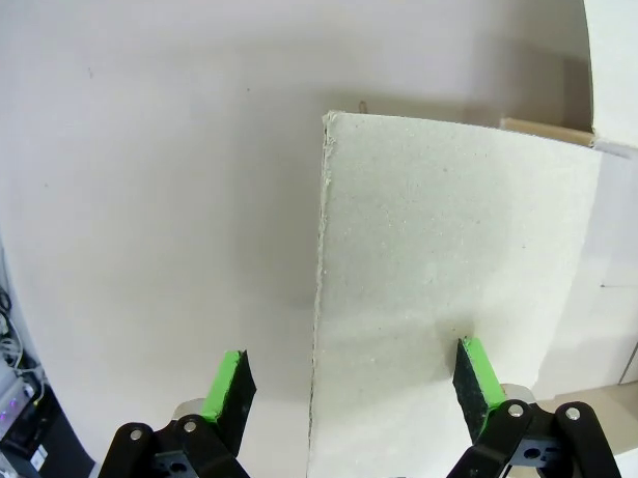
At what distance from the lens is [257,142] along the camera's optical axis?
0.23 m

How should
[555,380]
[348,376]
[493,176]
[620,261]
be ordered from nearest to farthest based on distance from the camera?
[493,176] < [348,376] < [620,261] < [555,380]

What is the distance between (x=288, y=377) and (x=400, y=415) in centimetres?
16.8

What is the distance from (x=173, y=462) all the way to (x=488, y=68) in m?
0.26

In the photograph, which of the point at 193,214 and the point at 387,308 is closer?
the point at 387,308

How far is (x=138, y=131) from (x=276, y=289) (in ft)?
0.49

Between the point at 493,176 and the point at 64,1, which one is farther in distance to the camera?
the point at 64,1

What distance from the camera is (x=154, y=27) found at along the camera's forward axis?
0.675 ft

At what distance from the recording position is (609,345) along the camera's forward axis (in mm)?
285

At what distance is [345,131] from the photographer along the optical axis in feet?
0.34

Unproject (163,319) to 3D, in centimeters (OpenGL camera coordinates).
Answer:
(-12.6, -6.5, -28.3)

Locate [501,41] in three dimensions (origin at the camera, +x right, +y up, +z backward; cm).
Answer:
(11.9, 13.0, -20.4)

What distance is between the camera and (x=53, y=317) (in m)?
0.29

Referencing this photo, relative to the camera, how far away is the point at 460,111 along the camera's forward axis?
22.2 cm

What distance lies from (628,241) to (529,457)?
271mm

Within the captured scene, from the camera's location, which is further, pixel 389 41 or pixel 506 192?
pixel 389 41

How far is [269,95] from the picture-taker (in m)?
0.22

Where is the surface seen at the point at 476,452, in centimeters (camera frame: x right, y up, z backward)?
(3.7, -5.1, -7.4)

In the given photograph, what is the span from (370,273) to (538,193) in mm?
68

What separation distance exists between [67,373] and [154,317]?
0.15 meters

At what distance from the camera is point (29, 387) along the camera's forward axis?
1.46 m

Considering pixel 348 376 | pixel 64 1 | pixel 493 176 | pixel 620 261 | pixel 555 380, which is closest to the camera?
pixel 493 176

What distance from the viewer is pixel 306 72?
217 mm
